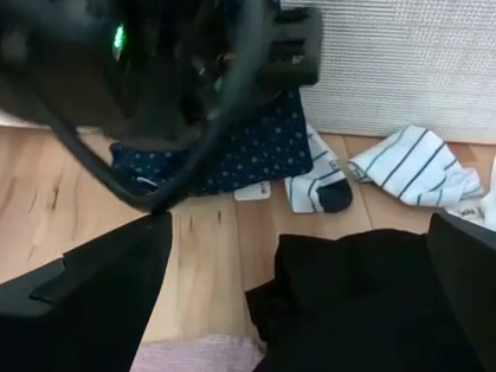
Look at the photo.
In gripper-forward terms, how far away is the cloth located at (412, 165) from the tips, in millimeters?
Roughly 243 mm ahead of the tips.
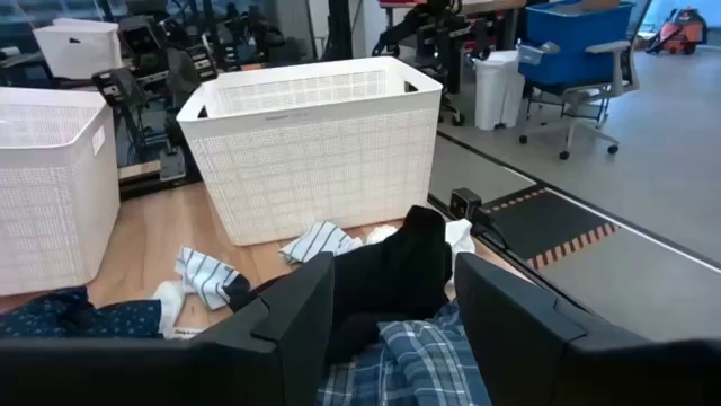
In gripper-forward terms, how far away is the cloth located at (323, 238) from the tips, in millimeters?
Roughly 400 mm ahead of the tips.
